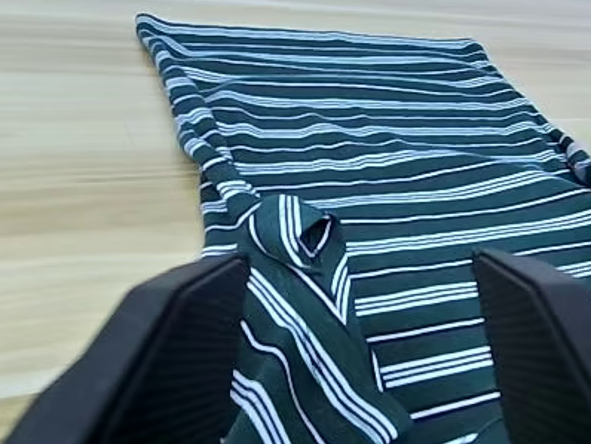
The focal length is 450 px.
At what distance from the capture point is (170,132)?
26.6 cm

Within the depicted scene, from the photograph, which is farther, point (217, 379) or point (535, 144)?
point (535, 144)

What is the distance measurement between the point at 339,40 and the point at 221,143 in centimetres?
17.6

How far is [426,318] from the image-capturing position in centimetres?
19.7

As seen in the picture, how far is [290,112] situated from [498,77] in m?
0.195

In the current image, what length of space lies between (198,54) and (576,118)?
0.984 feet

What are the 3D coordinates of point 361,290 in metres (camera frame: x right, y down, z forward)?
(0.030, 0.031, 0.202)

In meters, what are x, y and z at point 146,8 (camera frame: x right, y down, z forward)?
(-0.115, -0.165, 0.366)

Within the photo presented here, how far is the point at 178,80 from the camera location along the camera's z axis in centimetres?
28.5

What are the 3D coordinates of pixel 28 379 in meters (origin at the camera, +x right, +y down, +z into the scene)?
(-0.093, 0.055, 0.161)

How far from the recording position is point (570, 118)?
35.8 cm

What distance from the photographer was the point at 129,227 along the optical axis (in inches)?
8.44

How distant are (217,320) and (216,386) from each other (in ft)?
0.040

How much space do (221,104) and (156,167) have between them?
6.3 centimetres

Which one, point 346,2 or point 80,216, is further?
point 346,2

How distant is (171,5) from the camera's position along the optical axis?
376 millimetres

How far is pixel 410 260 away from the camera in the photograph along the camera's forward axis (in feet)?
0.716

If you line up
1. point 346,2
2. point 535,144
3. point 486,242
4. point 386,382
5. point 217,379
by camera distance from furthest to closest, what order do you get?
1. point 346,2
2. point 535,144
3. point 486,242
4. point 386,382
5. point 217,379

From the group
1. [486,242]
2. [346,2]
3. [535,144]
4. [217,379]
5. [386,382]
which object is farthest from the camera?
[346,2]

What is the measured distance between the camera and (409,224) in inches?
9.27

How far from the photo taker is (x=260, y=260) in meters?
0.191

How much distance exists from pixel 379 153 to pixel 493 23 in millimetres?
287

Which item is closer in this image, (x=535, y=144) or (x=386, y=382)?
(x=386, y=382)
